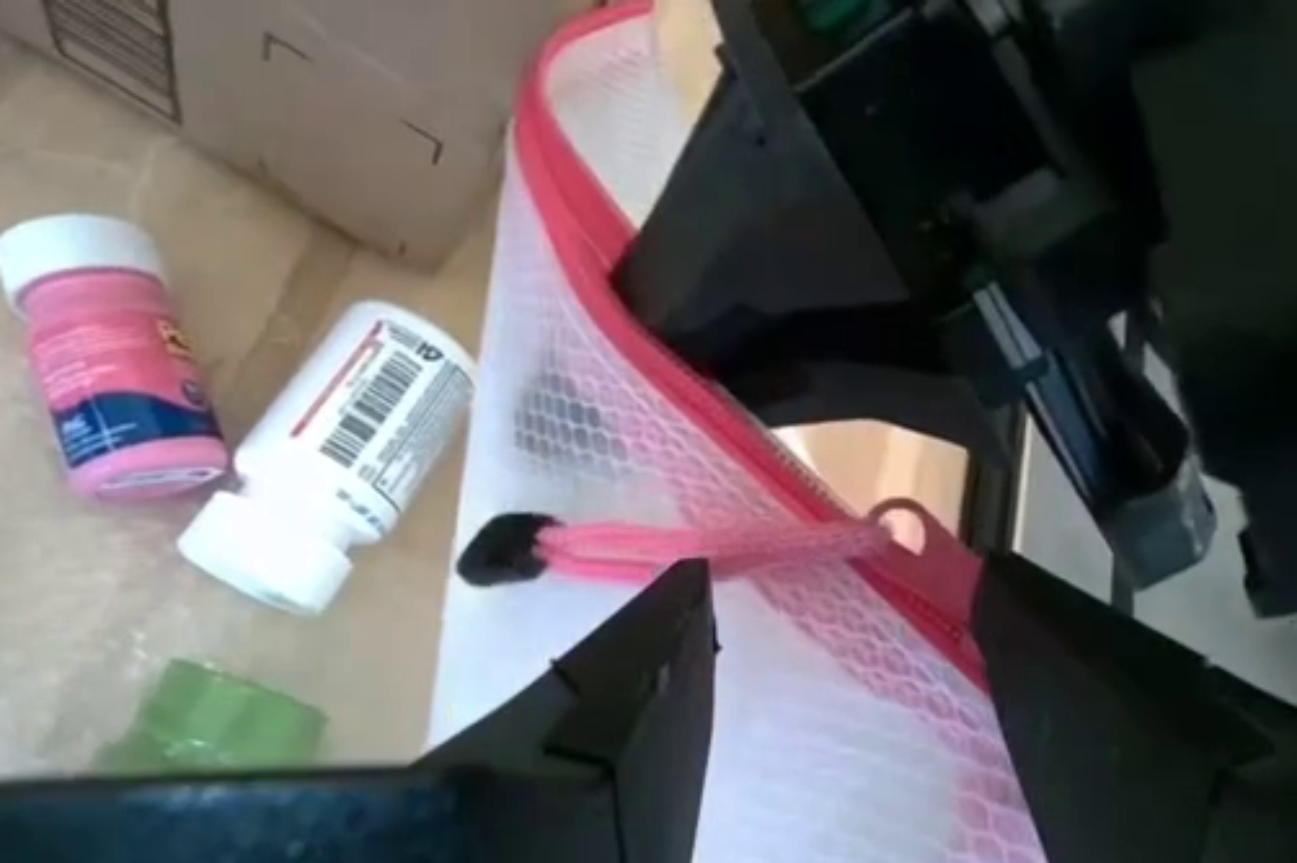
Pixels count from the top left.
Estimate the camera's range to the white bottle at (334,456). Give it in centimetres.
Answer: The white bottle at (334,456) sits about 24.6 centimetres away.
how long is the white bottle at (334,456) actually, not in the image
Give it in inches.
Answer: My estimate is 3.8 inches.
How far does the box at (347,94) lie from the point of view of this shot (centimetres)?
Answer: 24.6 centimetres.
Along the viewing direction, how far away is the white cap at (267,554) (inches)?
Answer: It's roughly 9.4 inches from the lens.
